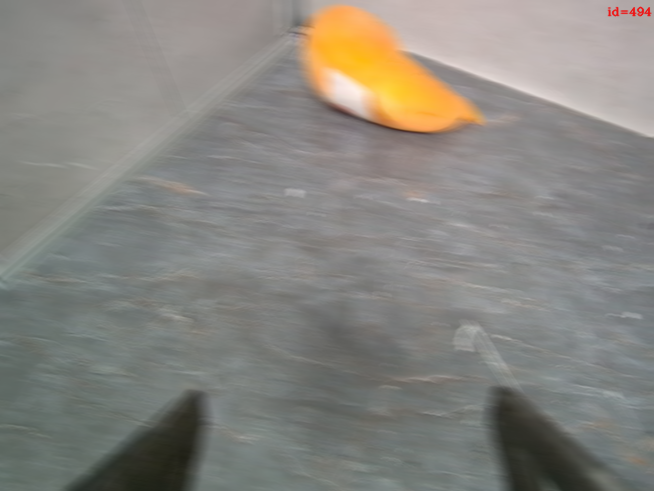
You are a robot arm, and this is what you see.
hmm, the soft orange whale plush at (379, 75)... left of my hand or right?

Right, as far as I can tell.

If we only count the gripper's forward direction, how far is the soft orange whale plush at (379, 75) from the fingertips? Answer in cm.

About 29.3 cm.

